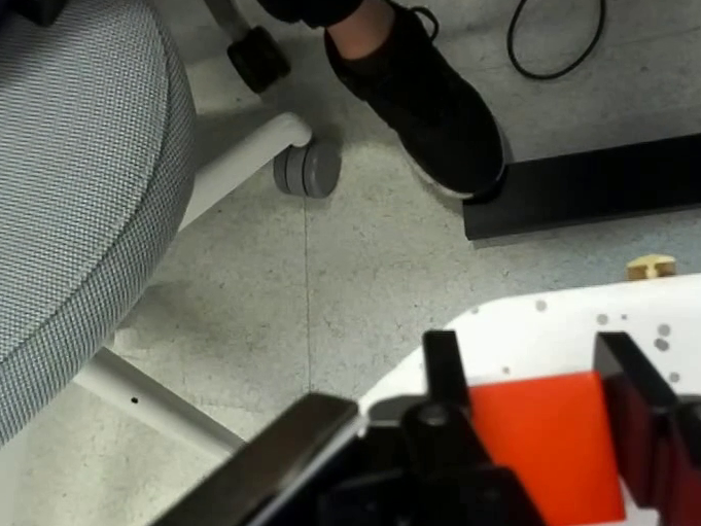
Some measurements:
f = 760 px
| closer: pixel (633, 139) or pixel (146, 196) | Pixel (146, 196) |
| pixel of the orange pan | Not in view |
| pixel of the orange block | (550, 452) |
